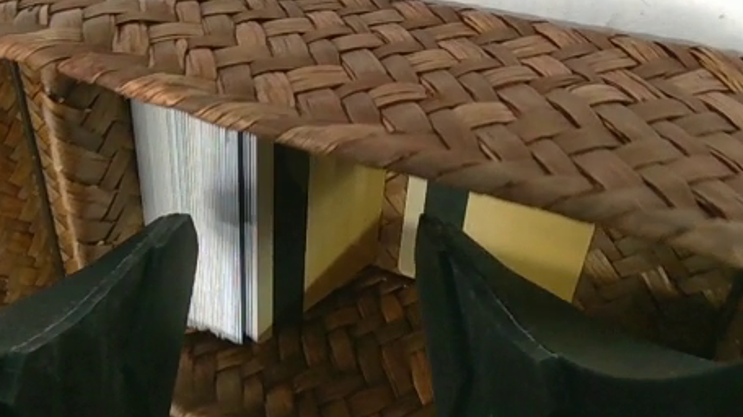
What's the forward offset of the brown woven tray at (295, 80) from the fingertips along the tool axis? 10 millimeters
